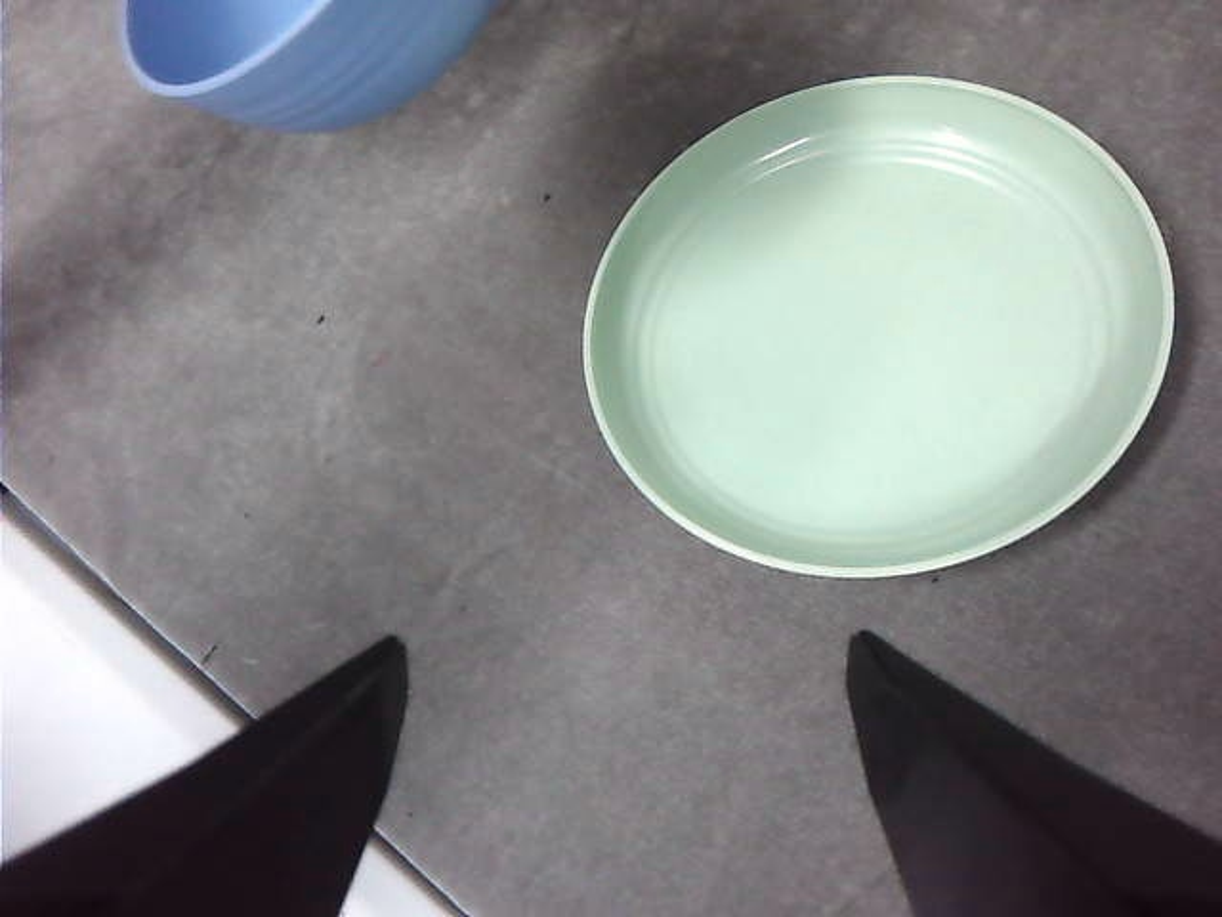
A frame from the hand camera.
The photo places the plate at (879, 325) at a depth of 32.6 centimeters.
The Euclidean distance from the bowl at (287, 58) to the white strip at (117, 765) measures 28.4 centimeters.
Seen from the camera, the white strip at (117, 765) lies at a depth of 35.0 centimeters.
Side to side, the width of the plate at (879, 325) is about 20.1 centimeters.
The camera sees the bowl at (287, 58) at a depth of 23.7 centimeters.
